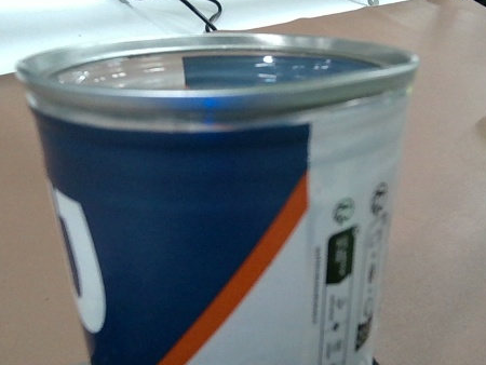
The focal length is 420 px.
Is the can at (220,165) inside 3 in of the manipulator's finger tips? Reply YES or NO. NO
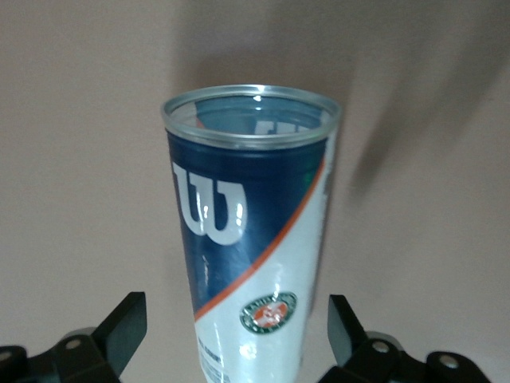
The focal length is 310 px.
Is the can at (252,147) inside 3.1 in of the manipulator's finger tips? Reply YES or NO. NO
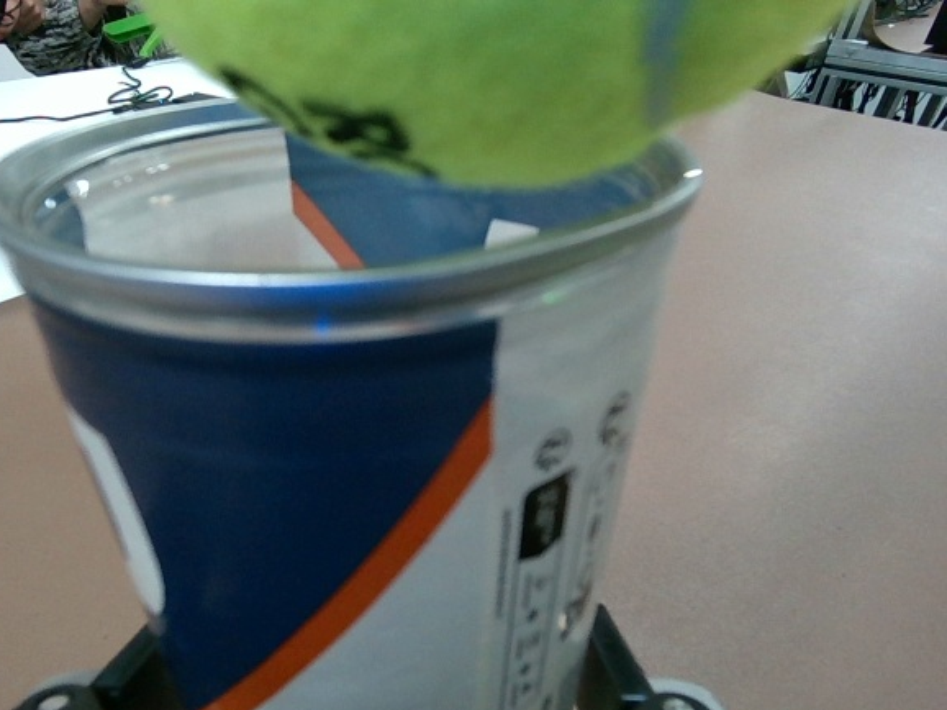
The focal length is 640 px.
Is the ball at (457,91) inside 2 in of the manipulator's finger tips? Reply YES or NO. NO
